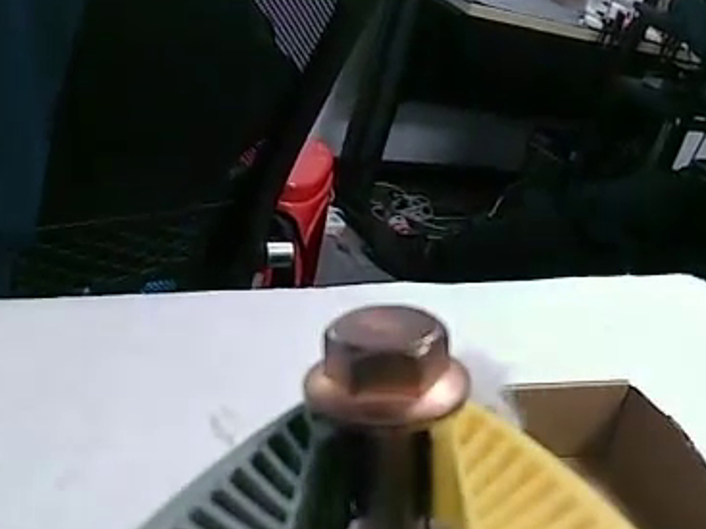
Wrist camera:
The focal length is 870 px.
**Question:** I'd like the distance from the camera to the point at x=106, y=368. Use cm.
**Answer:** I'd estimate 46.6 cm.

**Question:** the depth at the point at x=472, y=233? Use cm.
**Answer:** 193.0 cm, roughly.

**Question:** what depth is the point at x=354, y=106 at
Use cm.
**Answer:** About 219.2 cm.

